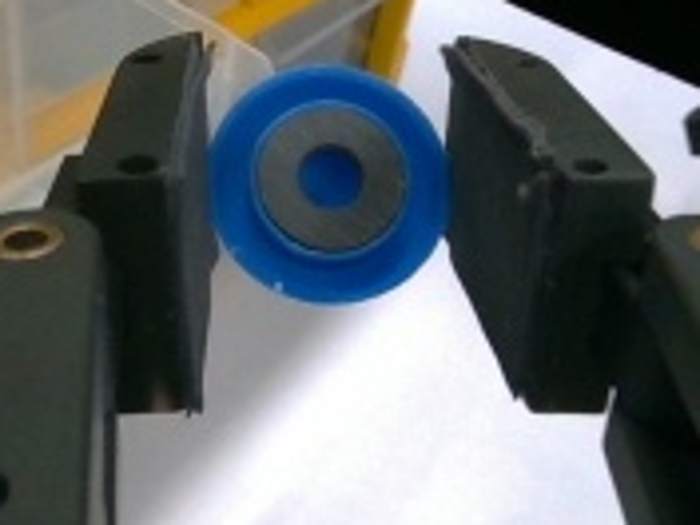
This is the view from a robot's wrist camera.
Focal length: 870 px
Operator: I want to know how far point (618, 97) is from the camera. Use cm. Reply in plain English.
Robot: Point (618, 97) sits 55.3 cm from the camera.
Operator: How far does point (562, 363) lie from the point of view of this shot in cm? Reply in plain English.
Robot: The camera sees point (562, 363) at a depth of 9.3 cm.
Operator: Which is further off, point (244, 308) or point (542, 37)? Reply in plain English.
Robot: Looking at point (244, 308) and point (542, 37), the one further back is point (542, 37).
